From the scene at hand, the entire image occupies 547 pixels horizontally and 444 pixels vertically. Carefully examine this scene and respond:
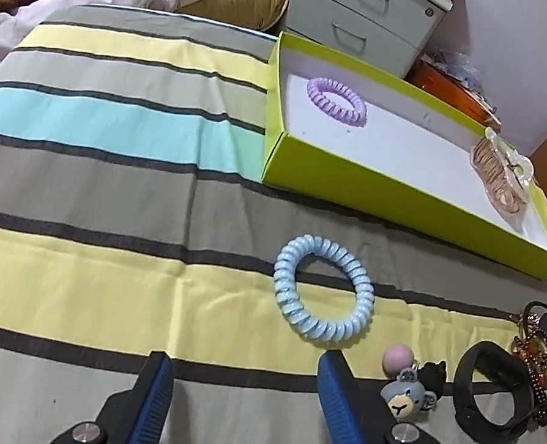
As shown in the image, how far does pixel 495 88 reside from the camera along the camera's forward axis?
1209 mm

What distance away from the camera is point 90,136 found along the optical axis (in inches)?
7.15

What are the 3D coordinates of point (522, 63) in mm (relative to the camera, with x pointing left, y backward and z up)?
(-939, -1096, 619)

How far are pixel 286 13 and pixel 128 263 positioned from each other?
102.3 cm

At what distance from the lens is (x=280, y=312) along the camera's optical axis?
0.159 meters

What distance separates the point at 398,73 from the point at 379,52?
0.247ft

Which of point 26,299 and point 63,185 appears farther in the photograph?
point 63,185

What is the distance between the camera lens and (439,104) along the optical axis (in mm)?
319

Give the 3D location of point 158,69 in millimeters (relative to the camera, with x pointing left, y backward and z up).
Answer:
(78, -240, 109)

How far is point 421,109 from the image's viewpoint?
32.3 centimetres

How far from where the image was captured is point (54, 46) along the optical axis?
0.739ft

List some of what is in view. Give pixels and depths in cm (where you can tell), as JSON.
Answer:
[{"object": "black bangle", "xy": [491, 395]}, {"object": "light blue spiral hair tie", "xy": [323, 297]}, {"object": "purple spiral hair tie", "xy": [336, 101]}, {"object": "lime-green box", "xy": [377, 197], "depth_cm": 20.6}, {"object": "grey two-drawer nightstand", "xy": [362, 7], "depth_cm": 86.5}, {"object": "bear charm", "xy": [408, 389], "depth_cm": 14.3}]

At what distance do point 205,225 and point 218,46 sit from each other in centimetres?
19.0

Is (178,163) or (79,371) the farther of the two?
(178,163)

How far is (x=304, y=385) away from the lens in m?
0.143

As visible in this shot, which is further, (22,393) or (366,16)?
(366,16)

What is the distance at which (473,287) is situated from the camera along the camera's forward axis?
0.224 m

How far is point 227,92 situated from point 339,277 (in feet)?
0.486
